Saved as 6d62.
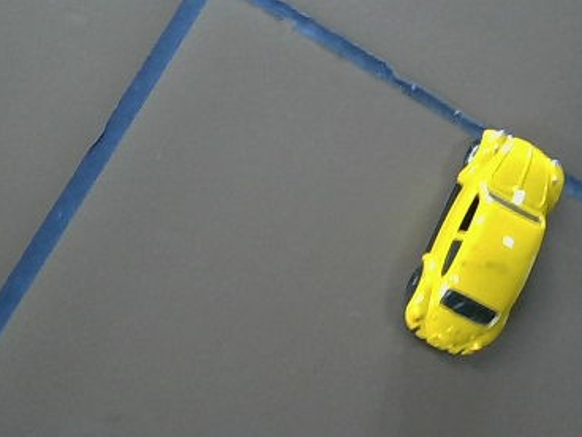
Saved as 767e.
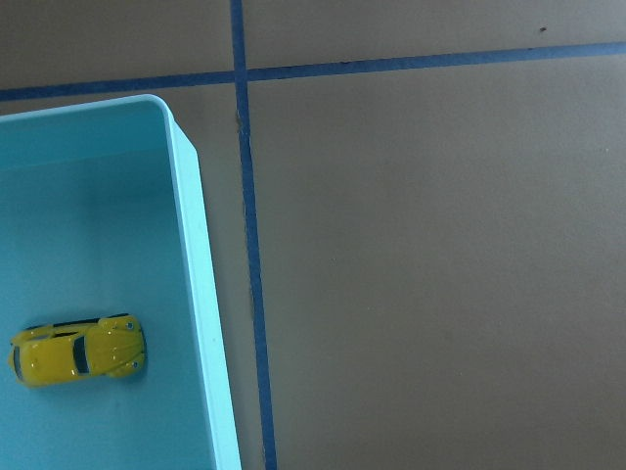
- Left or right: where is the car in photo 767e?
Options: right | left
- left
